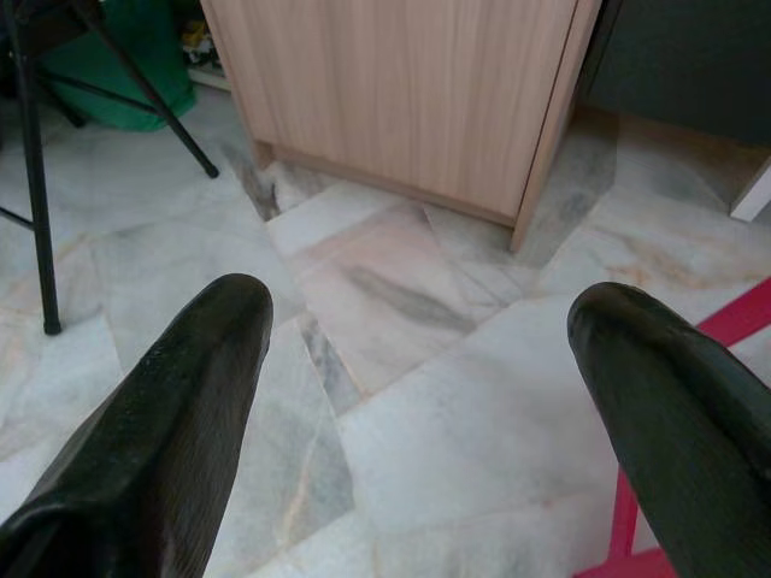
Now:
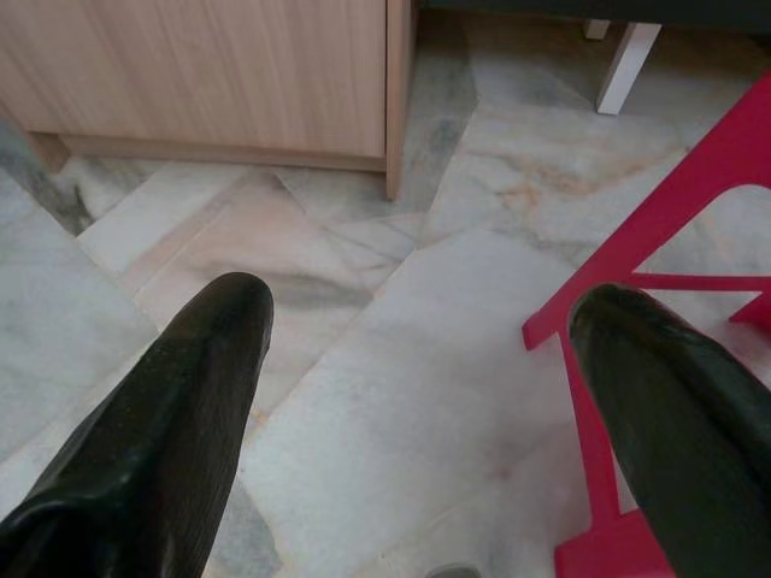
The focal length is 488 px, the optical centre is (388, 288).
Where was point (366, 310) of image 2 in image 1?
[468, 337]
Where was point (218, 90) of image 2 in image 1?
[399, 140]
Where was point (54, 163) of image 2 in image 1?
[262, 163]
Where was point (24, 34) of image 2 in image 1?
[280, 79]
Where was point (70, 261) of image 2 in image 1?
[257, 240]
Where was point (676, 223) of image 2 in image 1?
[730, 336]
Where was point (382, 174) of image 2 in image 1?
[511, 229]
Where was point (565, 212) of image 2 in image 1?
[668, 300]
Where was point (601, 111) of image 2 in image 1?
[734, 216]
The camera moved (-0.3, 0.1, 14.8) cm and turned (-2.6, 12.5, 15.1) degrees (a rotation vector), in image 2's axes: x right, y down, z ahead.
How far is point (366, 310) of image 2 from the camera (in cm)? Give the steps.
In image 1: (468, 337)
Lens distortion: small
With the camera's turn undone = (468, 337) rotated by (2.6, -12.5, -15.1) degrees = (369, 306)
Parallax in y = 306 − 310 = -4 px, too small to triangulate
Depth ≈ 66.7 cm
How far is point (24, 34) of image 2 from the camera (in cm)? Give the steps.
In image 1: (280, 79)
Lens distortion: small
With the camera's turn undone = (280, 79) rotated by (2.6, -12.5, -15.1) degrees = (96, 86)
Parallax in x = 96 − 24 = 72 px
Pixels from centre = 96 − 388 = -292 px
Depth = (focal length × move right − pixels from centre × move ahead) ÷ parallax = (488 × (-0.3) − (-292) × 14.8) ÷ 72 = (-146.4 − (-4321.6)) ÷ 72 = 4175.2 ÷ 72 = 58.0 cm
